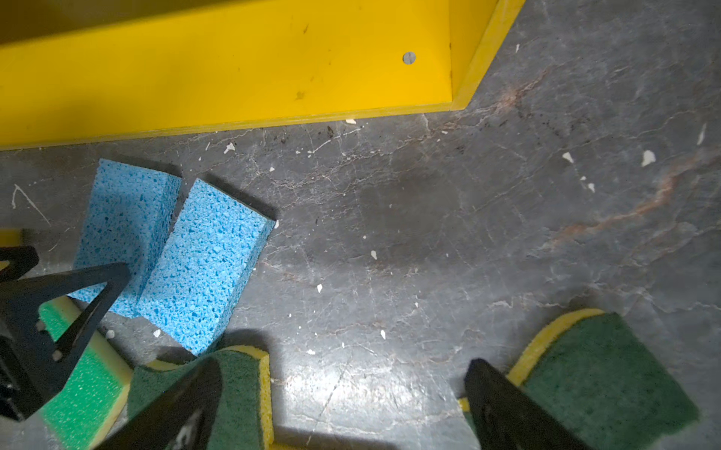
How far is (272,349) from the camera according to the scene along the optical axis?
20.8cm

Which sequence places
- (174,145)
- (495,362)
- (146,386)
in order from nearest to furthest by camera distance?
(495,362), (146,386), (174,145)

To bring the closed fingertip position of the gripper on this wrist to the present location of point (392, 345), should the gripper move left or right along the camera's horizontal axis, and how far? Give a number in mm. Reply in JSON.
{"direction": "right", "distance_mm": 37}

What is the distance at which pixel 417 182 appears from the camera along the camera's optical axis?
197mm

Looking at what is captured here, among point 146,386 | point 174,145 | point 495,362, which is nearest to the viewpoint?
point 495,362

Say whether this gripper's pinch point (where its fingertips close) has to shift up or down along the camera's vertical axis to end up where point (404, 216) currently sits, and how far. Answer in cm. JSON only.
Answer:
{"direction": "up", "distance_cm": 5.7}

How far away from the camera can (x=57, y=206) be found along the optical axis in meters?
0.26

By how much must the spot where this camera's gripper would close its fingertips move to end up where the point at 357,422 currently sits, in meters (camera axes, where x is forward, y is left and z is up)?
(0.097, -0.011, -0.090)

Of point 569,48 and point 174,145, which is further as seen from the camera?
point 174,145

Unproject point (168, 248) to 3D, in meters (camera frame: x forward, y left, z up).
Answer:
(0.217, 0.150, -0.019)

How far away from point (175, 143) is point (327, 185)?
0.15 meters

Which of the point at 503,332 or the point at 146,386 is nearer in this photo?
the point at 503,332

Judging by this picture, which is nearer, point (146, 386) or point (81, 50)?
point (146, 386)

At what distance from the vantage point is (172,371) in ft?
0.65

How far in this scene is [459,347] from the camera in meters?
0.18

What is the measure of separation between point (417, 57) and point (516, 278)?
6.66 inches

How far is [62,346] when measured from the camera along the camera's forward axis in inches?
6.24

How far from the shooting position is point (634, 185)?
17.1 cm

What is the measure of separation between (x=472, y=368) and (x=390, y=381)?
0.11 m

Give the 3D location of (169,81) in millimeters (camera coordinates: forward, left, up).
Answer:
(232, 160, 124)

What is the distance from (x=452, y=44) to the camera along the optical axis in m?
0.18

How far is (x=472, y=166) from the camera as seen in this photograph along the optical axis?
0.624 feet

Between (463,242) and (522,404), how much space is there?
0.13 metres

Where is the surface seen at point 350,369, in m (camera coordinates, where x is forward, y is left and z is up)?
(0.195, -0.004, -0.105)

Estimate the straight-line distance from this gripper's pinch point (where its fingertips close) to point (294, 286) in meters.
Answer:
0.12

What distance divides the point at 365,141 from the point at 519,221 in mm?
128

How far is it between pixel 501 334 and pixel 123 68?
392 millimetres
